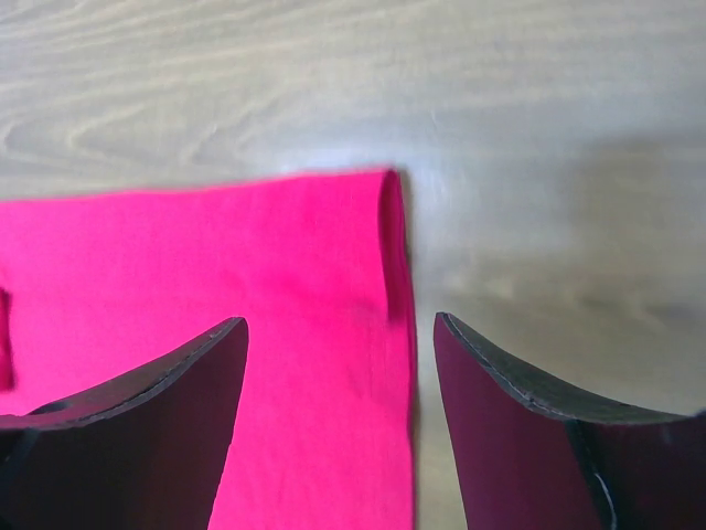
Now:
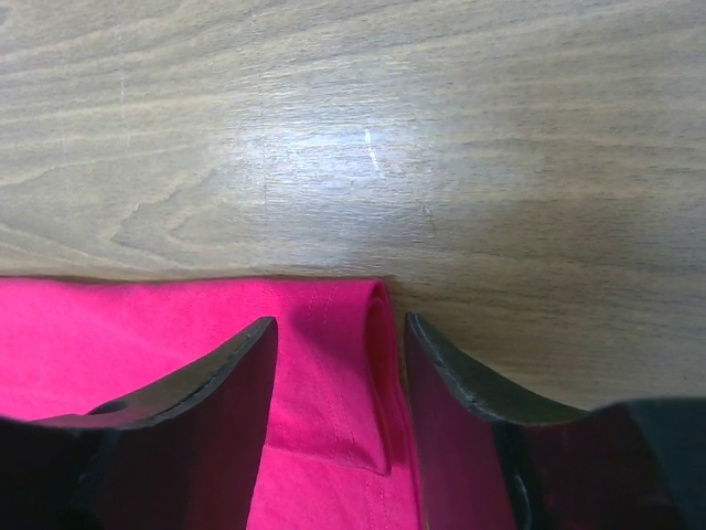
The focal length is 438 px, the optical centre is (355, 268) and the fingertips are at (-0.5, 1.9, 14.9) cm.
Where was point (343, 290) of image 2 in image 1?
[362, 183]
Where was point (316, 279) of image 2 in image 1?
[346, 176]
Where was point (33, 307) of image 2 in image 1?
[116, 219]
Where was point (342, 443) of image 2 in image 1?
[354, 299]
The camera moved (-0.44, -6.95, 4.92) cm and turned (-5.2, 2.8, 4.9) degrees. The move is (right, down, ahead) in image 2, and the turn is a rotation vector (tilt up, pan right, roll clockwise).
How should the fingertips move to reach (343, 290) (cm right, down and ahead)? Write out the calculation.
In image 1: (362, 183)
Lens distortion: small
Without the rotation = (362, 183) rotated by (5.2, -2.8, -4.9) degrees = (331, 141)
Parallax in y = 141 − 290 = -149 px
Pixels from centre = 141 − 268 = -127 px
Depth = (focal length × move down − pixels from centre × move ahead) ÷ parallax = (438 × (-6.95) − (-127) × 4.92) ÷ (-149) = (-3044.1 − (-624.84)) ÷ (-149) = -2419.26 ÷ (-149) = 16.2 cm
Right of the camera = (x − centre x) × depth ÷ focal length = (343 − 355) × 16.2 ÷ 438 = -0.4 cm
Down from the camera = (y − centre y) × depth ÷ focal length = (290 − 268) × 16.2 ÷ 438 = 0.8 cm
From the fingertips = (right, down, depth) − fingertips = (-0.4, 0.8, 16.2) − (-0.5, 1.9, 14.9) = (0.1, -1.1, 1.3) cm
Between the fingers? no
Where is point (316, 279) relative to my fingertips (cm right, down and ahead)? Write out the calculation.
In image 1: (346, 176)
Lens distortion: small
Without the rotation = (346, 176) rotated by (5.2, -2.8, -4.9) degrees = (314, 135)
Parallax in y = 135 − 279 = -144 px
Pixels from centre = 135 − 268 = -133 px
Depth = (focal length × move down − pixels from centre × move ahead) ÷ parallax = (438 × (-6.95) − (-133) × 4.92) ÷ (-144) = (-3044.1 − (-654.36)) ÷ (-144) = -2389.74 ÷ (-144) = 16.6 cm
Right of the camera = (x − centre x) × depth ÷ focal length = (316 − 355) × 16.6 ÷ 438 = -1.5 cm
Down from the camera = (y − centre y) × depth ÷ focal length = (279 − 268) × 16.6 ÷ 438 = 0.4 cm
From the fingertips = (right, down, depth) − fingertips = (-1.5, 0.4, 16.6) − (-0.5, 1.9, 14.9) = (-1.0, -1.5, 1.7) cm
Between the fingers? no
